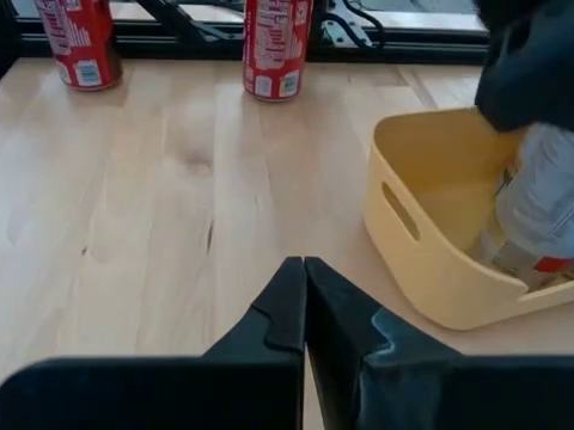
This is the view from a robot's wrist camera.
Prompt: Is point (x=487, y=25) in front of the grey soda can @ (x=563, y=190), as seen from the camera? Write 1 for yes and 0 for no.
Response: 1

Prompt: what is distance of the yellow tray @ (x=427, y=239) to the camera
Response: about 22.3 cm

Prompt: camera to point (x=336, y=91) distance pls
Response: about 45.3 cm

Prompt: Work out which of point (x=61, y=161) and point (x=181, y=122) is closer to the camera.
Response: point (x=61, y=161)

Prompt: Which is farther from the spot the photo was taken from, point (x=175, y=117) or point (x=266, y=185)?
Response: point (x=175, y=117)

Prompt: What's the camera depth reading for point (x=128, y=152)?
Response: about 34.4 cm

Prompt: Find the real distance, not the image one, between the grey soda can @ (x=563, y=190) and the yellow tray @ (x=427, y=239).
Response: about 7.9 cm

